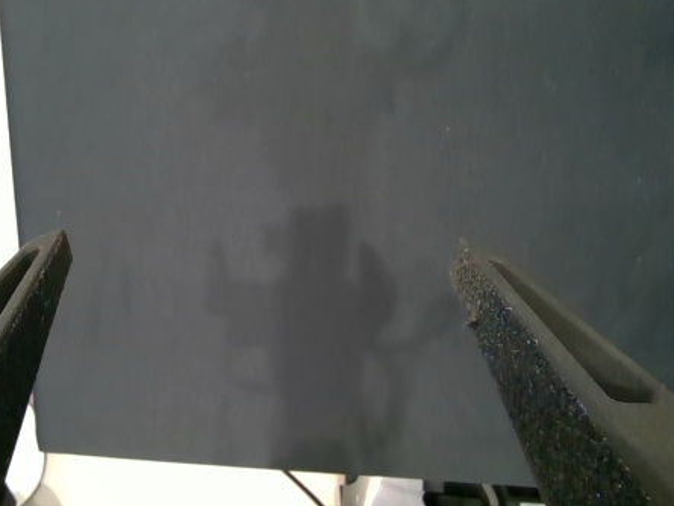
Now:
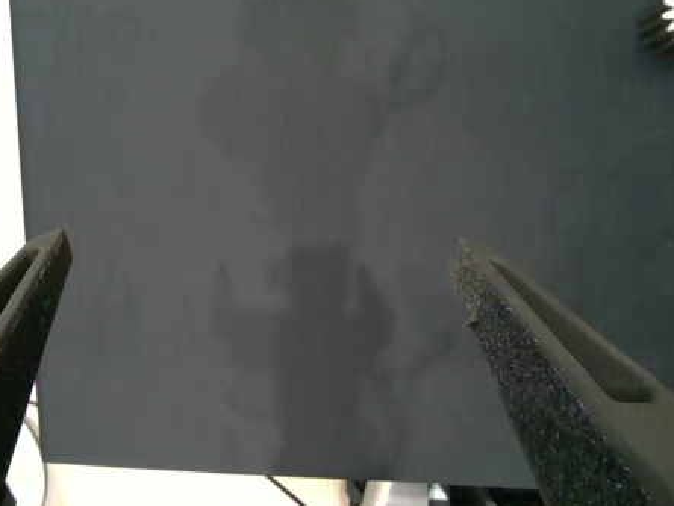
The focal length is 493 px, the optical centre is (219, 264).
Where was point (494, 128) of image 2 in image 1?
[515, 115]
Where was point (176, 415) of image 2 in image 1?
[174, 408]
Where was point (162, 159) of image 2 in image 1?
[161, 143]
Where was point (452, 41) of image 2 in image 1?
[474, 20]
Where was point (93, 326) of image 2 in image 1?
[88, 316]
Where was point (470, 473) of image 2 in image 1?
[470, 468]
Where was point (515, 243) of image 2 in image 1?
[531, 238]
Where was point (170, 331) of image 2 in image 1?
[168, 322]
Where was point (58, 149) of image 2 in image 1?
[50, 130]
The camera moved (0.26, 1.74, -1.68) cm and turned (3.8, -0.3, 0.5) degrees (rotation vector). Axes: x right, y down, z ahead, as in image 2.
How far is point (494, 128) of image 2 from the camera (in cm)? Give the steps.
Same point in image 1: (515, 115)
Lens distortion: small
Without the rotation = (515, 115) rotated by (-3.8, 0.3, -0.5) degrees = (512, 147)
Parallax in y = 147 - 128 = 19 px
Pixels from centre = 147 - 264 = -117 px
Depth = (focal length * move down - pixels from centre * move ahead) / parallax = (493 * 1.74 - (-117) * (-1.68)) / 19 = (857.82 - 196.56) / 19 = 661.26 / 19 = 34.8 cm
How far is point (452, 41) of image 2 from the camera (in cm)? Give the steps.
Same point in image 1: (474, 20)
Lens distortion: small
Without the rotation = (474, 20) rotated by (-3.8, 0.3, -0.5) degrees = (468, 57)
Parallax in x = 468 - 452 = 16 px
Pixels from centre = 468 - 219 = 249 px
Depth = (focal length * move right - pixels from centre * move ahead) / parallax = (493 * 0.26 - 249 * (-1.68)) / 16 = (128.18 - (-418.32)) / 16 = 546.5 / 16 = 34.2 cm
